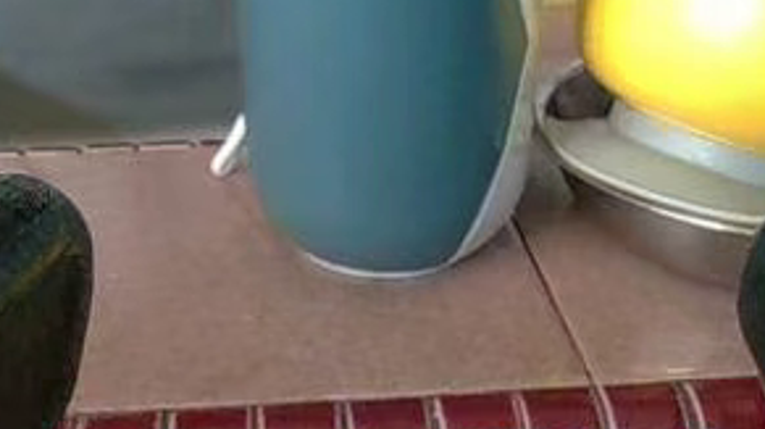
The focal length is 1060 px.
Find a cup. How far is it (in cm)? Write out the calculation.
Pixel: (369, 75)
Edges: (240, 72), (537, 72)
Span in the image = 537 − 240 = 297 px
True span ≈ 7.8 cm
Depth = focal length × true span ÷ span in the image = 1060 × 7.8 ÷ 297 = 27.8 cm
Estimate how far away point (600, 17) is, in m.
0.283
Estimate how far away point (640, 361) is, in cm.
25.6
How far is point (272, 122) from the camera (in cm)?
27.8
